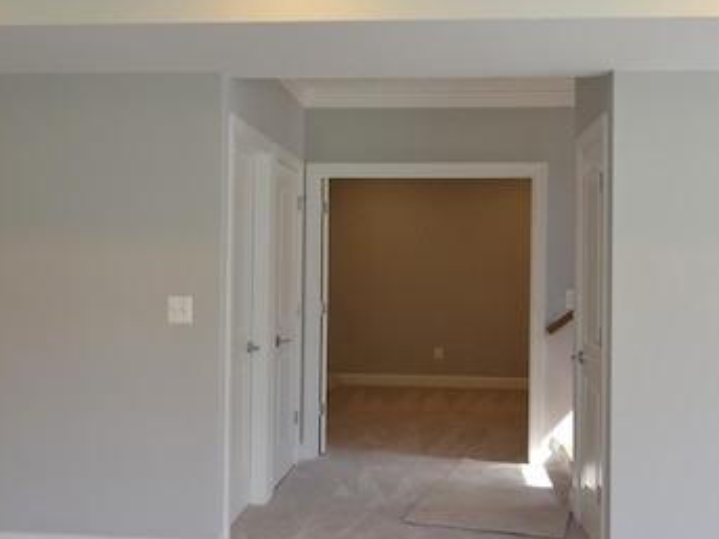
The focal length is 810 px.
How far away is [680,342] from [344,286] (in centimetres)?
522

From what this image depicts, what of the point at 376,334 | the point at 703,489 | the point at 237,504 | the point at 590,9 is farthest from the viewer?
the point at 376,334

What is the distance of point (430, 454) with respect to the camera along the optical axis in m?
5.51

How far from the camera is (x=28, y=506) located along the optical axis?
3.60 metres

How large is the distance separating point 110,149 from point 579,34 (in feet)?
6.58

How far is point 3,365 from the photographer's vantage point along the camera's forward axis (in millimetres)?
3594

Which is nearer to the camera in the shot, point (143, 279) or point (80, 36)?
point (80, 36)

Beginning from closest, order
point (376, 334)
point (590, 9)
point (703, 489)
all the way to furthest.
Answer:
1. point (590, 9)
2. point (703, 489)
3. point (376, 334)

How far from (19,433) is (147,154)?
1.34 m

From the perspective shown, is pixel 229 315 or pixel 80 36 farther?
pixel 229 315

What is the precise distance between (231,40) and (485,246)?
546 cm

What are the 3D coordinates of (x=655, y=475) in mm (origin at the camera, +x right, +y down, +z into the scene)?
(1215, 842, 3308)

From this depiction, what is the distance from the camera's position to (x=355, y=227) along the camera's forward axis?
8.26 metres

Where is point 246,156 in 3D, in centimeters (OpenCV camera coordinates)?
(-57, -58, 413)

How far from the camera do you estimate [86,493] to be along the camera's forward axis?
3565 mm

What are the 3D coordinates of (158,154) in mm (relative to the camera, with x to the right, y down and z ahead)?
(-862, -497, 3488)

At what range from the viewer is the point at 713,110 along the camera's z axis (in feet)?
10.6

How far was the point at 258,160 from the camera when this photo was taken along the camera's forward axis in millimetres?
4321

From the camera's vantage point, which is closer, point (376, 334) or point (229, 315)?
point (229, 315)

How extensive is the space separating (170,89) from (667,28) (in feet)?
6.58

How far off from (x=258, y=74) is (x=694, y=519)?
261 cm

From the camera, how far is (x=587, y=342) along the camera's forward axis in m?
3.84

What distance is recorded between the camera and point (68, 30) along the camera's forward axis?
284 centimetres
